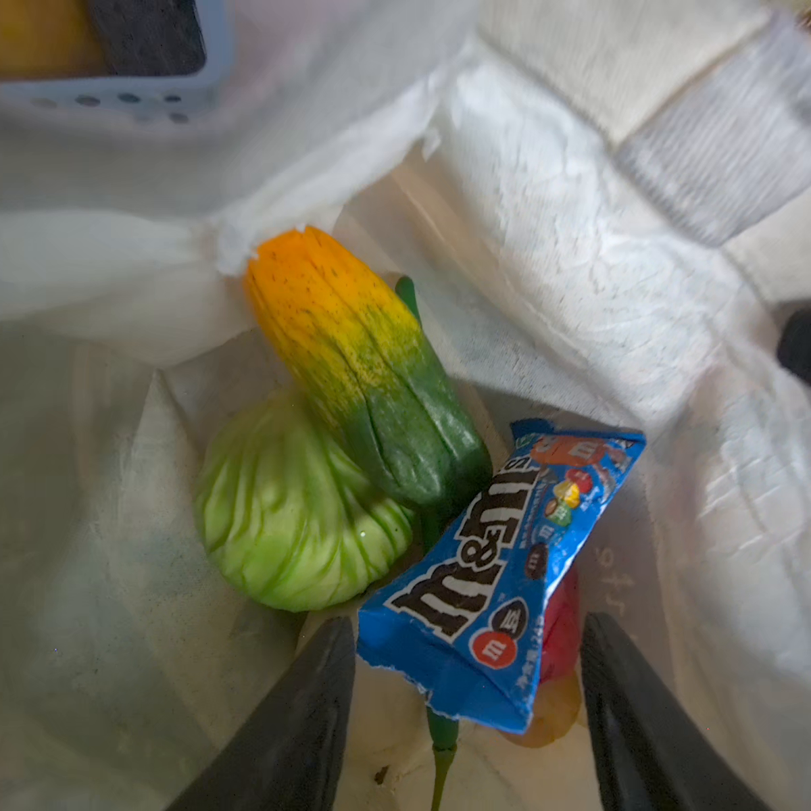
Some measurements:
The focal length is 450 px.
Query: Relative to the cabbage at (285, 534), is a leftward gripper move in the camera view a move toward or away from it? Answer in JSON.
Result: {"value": "toward"}
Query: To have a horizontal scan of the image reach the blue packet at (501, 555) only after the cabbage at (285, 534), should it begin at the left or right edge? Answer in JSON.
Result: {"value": "left"}
